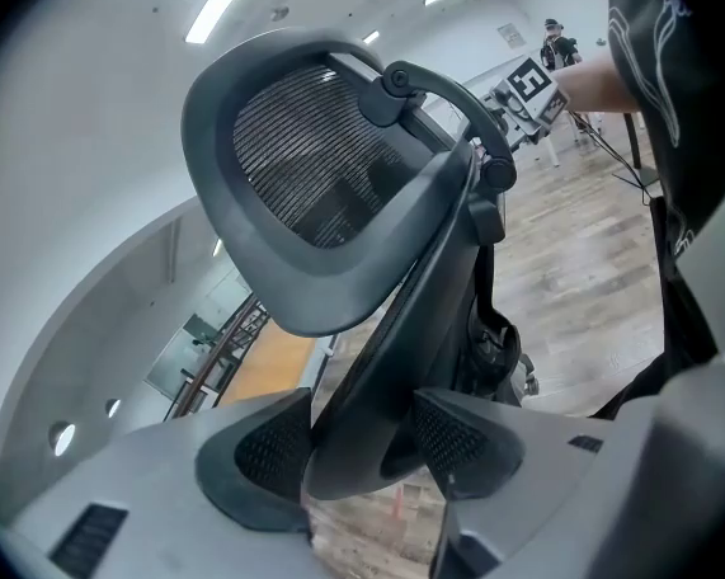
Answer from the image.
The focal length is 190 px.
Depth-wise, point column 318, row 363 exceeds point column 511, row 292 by 0.8 m.
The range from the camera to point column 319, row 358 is 2.0 m.
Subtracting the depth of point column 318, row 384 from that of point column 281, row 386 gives -1.1 m.
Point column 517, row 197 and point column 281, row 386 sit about 2.8 m from each other.
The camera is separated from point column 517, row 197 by 1.7 m.
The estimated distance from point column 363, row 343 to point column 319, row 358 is 0.5 m.
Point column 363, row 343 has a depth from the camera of 1.9 m.
